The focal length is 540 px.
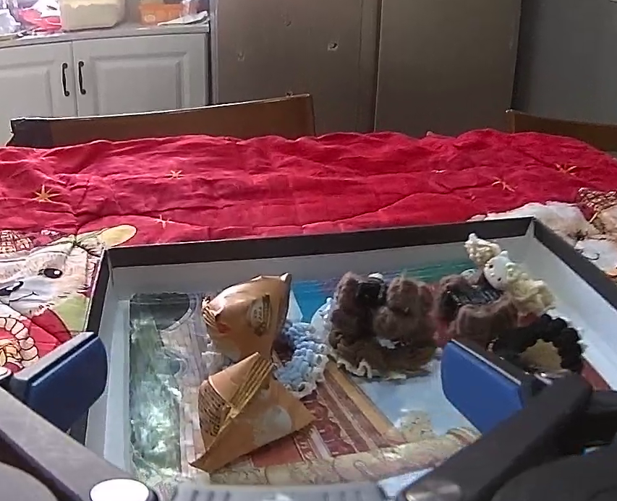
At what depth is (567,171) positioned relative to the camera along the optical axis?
60.2cm

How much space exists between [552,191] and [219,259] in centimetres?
37.8

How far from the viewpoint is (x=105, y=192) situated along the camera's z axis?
0.480 metres

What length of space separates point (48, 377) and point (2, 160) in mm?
530

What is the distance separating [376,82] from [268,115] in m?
0.768

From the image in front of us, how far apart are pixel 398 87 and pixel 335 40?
0.231 metres

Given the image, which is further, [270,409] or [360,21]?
[360,21]

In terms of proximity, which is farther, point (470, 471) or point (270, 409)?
point (270, 409)

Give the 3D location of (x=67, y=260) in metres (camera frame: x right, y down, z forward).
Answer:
(-0.184, 0.010, 0.384)

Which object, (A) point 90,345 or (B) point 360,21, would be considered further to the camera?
(B) point 360,21

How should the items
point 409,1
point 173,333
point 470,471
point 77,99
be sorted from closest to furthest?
point 470,471, point 173,333, point 409,1, point 77,99

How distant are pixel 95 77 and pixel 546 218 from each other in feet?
5.185

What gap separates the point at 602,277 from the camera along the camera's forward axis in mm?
326

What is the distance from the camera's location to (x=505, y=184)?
0.550 metres

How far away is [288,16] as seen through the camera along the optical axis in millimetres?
1330

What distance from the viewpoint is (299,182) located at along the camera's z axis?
20.47 inches

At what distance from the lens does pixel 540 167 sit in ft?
1.988

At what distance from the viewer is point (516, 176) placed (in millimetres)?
573

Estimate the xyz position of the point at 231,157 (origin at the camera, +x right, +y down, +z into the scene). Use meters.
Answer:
(-0.084, -0.101, 0.572)

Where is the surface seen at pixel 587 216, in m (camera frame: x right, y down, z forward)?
(0.280, -0.030, 0.488)

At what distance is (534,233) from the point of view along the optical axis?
1.303ft

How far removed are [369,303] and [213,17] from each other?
127.2cm

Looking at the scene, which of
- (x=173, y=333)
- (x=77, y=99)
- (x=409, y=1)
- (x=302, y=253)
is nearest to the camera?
(x=173, y=333)
